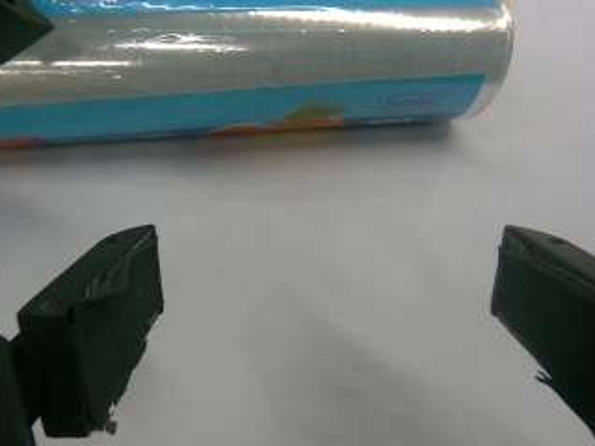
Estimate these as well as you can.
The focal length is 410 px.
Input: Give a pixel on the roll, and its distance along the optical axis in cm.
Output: column 203, row 75, 14.4 centimeters
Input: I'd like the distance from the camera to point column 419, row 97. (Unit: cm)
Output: 16.6 centimeters.
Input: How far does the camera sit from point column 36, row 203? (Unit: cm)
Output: 15.1 centimeters.
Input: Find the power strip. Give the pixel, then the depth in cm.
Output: Not in the image.
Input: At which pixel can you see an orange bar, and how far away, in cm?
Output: Can't see any orange bar.
